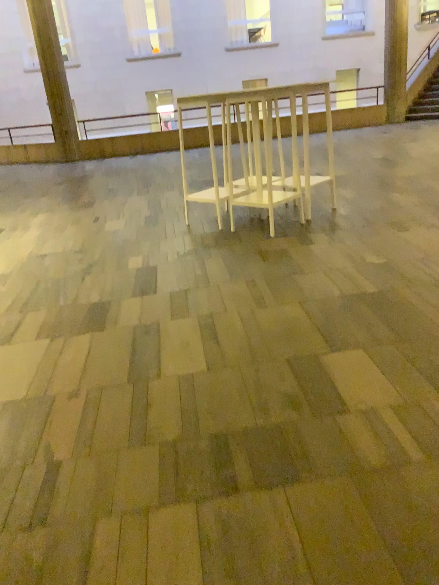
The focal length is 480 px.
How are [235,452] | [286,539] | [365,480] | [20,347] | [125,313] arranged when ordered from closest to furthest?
[286,539] < [365,480] < [235,452] < [20,347] < [125,313]

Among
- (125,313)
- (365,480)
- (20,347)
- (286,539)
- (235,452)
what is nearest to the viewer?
(286,539)

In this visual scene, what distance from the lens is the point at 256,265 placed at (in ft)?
11.4

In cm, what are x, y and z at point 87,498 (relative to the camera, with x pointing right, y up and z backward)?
(-43, -69, -158)

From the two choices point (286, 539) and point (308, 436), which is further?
point (308, 436)

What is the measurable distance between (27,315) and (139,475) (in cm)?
177

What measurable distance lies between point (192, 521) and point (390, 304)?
1723mm

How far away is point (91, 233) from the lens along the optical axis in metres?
4.77

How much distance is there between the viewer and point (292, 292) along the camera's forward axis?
2.97 metres

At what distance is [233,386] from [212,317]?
715mm

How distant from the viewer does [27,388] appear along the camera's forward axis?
2266 mm

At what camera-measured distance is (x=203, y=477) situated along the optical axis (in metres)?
1.63

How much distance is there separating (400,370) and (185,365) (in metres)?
0.97

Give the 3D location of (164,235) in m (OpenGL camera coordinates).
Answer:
(-0.49, 0.46, -4.41)

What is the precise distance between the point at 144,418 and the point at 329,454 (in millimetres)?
743

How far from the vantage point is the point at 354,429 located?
177 centimetres

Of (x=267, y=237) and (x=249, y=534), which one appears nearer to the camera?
(x=249, y=534)

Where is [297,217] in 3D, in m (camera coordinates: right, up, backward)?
(0.72, 0.64, -4.46)

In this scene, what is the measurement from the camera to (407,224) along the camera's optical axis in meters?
4.07

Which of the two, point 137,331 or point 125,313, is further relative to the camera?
point 125,313

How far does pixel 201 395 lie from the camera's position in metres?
2.06

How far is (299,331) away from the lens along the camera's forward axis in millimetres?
2512

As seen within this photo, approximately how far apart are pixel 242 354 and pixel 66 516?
1094mm
